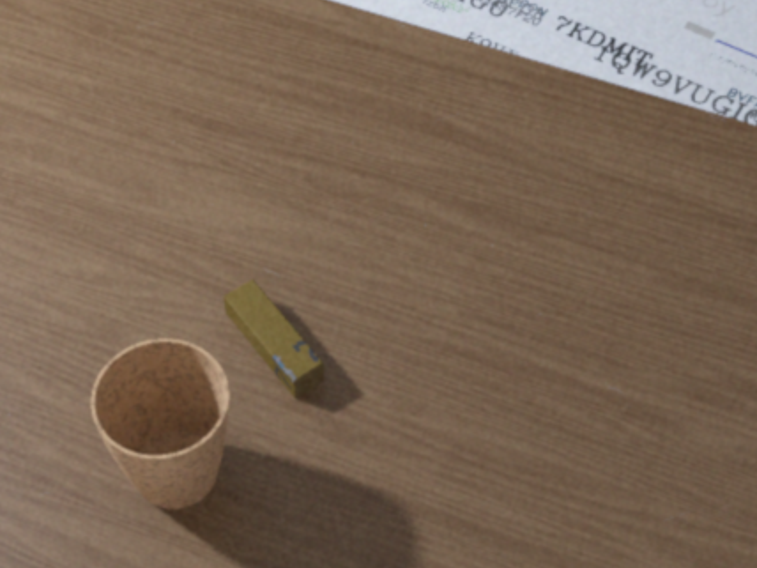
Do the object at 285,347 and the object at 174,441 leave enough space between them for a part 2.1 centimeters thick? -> Yes
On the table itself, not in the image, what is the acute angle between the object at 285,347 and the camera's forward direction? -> 36°
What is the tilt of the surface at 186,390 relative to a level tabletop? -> 81°
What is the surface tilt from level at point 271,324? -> 0°
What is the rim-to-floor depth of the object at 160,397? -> 6.3 centimeters
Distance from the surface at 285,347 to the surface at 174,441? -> 6.7 centimeters
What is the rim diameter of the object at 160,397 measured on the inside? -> 5.6 centimeters
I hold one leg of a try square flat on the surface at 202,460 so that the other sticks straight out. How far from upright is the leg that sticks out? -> 83°
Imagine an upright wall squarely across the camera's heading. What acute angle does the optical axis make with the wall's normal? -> 56°
